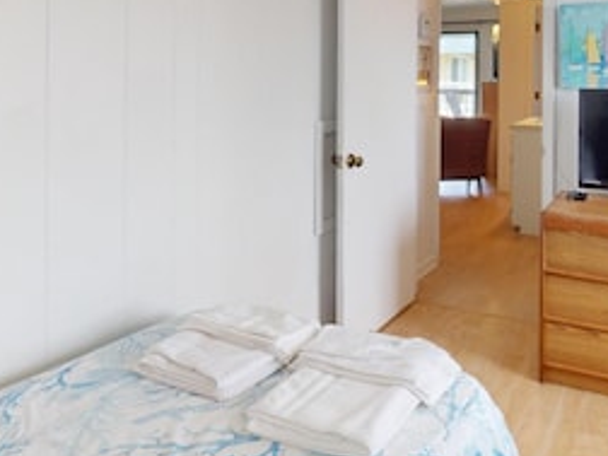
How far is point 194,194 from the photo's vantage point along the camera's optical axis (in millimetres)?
2130

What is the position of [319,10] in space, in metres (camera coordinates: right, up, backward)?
(0.09, 0.99, -2.66)

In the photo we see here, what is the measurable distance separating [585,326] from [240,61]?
1715 mm

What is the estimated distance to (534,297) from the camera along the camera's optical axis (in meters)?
3.45

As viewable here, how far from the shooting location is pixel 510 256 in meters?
4.31

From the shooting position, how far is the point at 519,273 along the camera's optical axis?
3.92 metres

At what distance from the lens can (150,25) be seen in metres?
1.88

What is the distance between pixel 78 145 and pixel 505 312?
2420 millimetres

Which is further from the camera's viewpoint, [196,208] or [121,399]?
[196,208]

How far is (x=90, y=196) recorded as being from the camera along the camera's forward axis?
5.91 feet

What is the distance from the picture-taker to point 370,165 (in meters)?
2.87

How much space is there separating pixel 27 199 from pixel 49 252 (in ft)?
0.51

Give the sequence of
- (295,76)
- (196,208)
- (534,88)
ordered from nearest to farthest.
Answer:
1. (196,208)
2. (295,76)
3. (534,88)

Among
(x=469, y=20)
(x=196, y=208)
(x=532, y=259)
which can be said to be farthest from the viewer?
(x=469, y=20)

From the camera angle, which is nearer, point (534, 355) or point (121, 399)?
point (121, 399)

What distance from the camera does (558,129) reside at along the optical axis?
281 cm

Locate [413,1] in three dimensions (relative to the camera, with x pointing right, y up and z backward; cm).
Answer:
(59, 121, -304)

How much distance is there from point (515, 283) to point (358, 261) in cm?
141

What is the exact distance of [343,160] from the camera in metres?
2.68

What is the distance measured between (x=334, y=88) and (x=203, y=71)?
0.87 metres

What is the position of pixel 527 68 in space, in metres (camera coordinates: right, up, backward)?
(2.40, 1.70, -6.01)

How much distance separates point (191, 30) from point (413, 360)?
1299 mm
